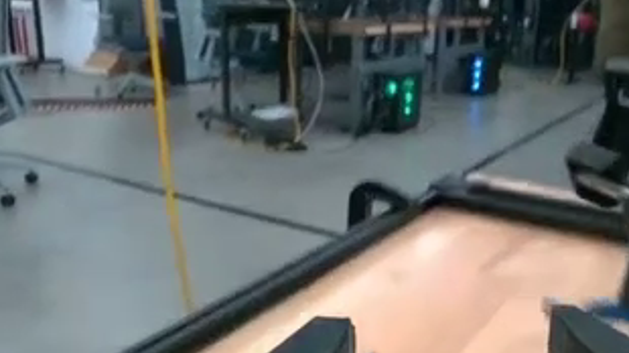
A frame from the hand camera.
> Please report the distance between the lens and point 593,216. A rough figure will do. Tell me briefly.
About 71 centimeters from the camera.
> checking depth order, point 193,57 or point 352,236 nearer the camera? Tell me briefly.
Closer: point 352,236
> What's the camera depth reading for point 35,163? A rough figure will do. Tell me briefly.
397 centimeters from the camera.
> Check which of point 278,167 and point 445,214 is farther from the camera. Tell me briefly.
Point 278,167 is the farther one.
